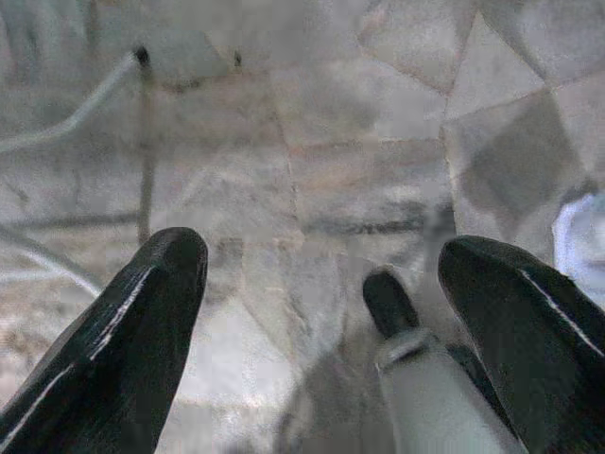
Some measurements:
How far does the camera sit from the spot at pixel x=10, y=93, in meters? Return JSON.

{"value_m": 0.805}

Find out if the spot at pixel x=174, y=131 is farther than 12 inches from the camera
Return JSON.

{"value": true}

